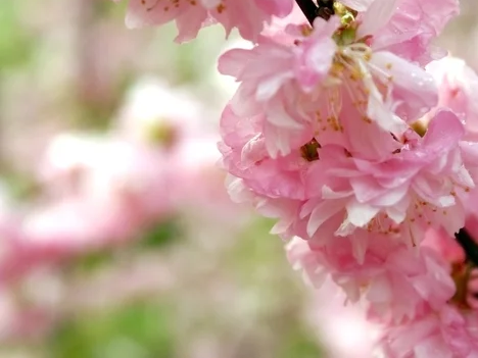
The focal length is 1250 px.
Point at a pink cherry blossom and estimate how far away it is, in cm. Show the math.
Position in the image: (328, 86)
Edge pixels: (238, 90), (430, 82)
Size in the image = sqrt((430 - 238)^2 + (90 - 82)^2) = 192 px
Actual size: about 3.5 cm
Distance = focal length * actual size / size in the image = 1250 * 3.5 / 192 = 22.8 cm
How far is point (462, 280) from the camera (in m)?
0.279
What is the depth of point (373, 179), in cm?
23.5
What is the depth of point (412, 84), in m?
0.228
